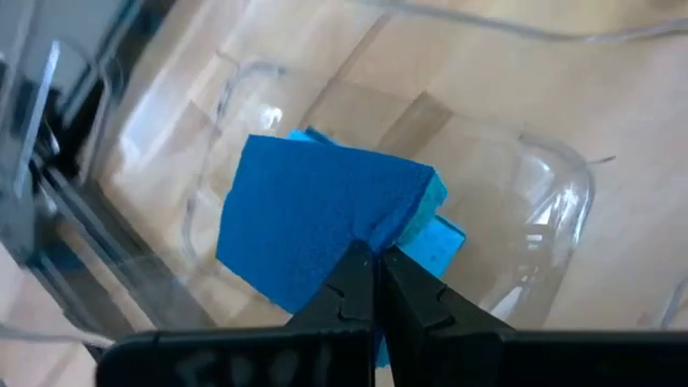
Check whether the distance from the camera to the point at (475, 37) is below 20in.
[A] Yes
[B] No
[A] Yes
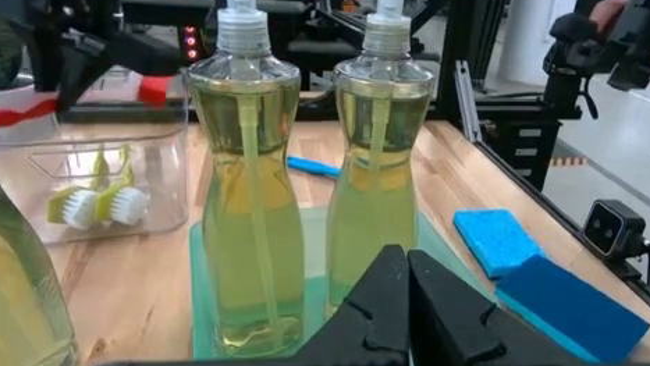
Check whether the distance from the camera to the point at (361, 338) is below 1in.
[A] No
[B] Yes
[A] No
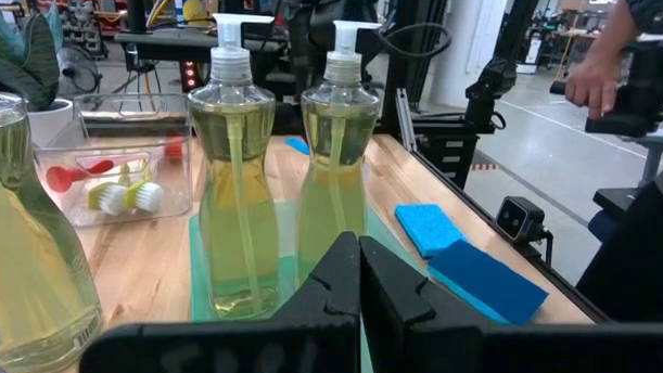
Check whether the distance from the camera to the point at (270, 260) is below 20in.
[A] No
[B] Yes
[B] Yes
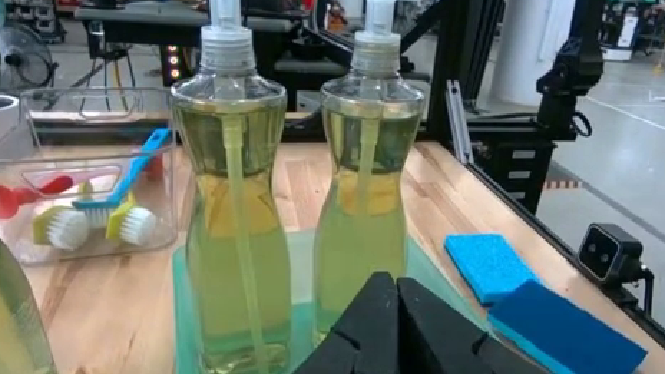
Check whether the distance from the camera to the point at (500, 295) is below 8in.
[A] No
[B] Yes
[A] No
